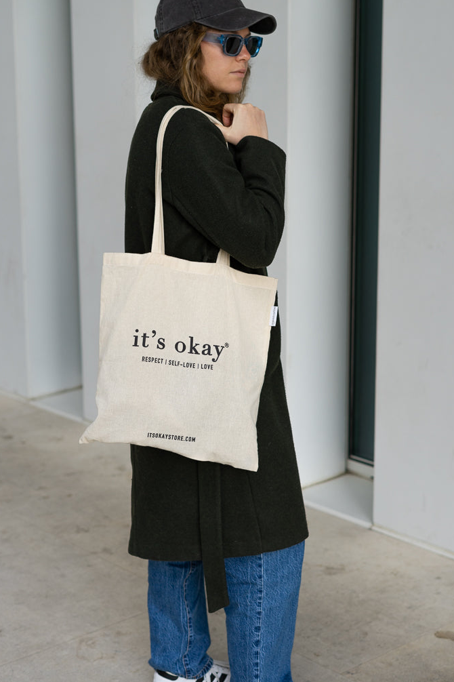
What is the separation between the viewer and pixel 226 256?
2.46 meters

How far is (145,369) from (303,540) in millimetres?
623

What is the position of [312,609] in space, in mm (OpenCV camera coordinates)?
(293, 920, 3563)

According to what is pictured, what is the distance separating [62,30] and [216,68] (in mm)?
3816

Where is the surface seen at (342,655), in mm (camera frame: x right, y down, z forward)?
(361, 983, 3251)

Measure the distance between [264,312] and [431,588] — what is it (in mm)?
1681

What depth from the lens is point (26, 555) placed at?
159 inches

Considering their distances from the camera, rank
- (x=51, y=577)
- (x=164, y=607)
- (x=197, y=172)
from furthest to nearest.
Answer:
(x=51, y=577)
(x=164, y=607)
(x=197, y=172)

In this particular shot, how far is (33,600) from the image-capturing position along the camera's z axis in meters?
3.65

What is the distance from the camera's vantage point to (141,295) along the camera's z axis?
96.2 inches

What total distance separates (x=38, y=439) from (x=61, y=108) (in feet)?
6.45

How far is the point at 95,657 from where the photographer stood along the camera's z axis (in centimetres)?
326

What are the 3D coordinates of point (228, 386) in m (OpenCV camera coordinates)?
(0.00, 0.11, 2.44)

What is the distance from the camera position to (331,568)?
388cm

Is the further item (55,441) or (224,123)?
(55,441)

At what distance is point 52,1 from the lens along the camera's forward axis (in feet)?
19.5

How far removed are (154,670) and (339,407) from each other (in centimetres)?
191

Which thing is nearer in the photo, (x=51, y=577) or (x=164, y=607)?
(x=164, y=607)

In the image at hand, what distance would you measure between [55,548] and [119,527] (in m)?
0.30

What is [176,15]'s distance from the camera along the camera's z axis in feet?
8.05

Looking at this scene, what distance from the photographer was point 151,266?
243cm

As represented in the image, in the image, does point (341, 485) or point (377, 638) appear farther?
point (341, 485)

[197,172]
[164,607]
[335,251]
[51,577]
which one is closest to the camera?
[197,172]
